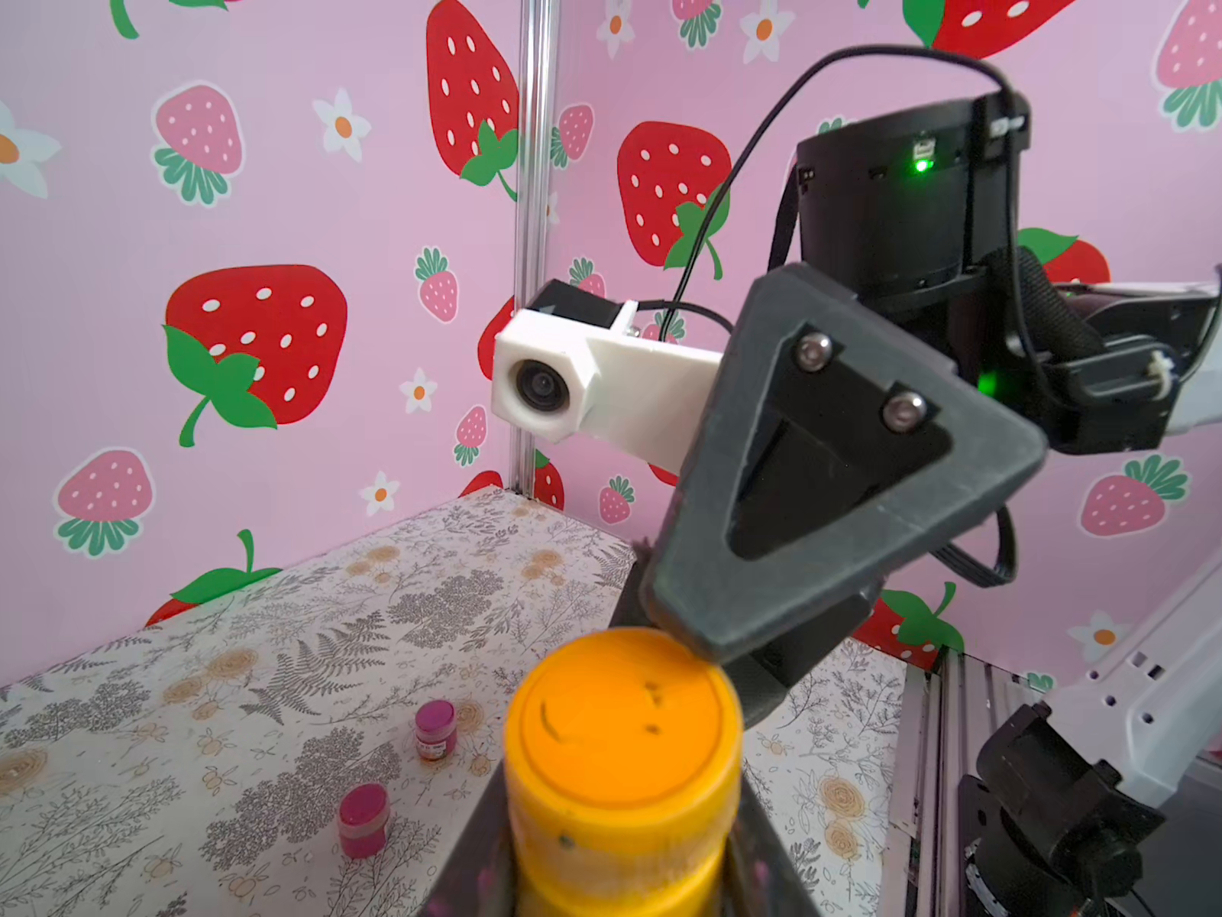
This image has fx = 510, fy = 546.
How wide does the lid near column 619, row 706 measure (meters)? Just about 0.026 meters.
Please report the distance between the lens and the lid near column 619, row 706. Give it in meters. Estimated at 0.071 meters.
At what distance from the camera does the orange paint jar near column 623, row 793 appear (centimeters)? 6.1 centimeters.
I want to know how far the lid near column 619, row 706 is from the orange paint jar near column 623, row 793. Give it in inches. 0.4 inches or so.
